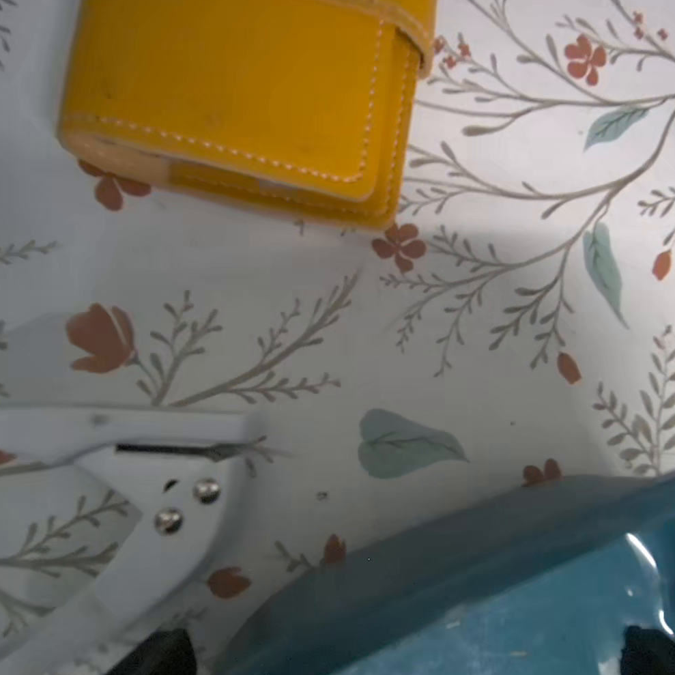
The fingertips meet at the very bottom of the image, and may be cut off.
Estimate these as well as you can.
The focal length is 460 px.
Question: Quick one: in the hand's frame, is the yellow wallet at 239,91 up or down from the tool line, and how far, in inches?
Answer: Up 3.9 in.

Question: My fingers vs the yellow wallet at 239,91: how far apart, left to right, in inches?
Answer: Left 1.4 in.

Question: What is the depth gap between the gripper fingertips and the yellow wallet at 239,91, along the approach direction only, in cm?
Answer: Around 5.8 cm.

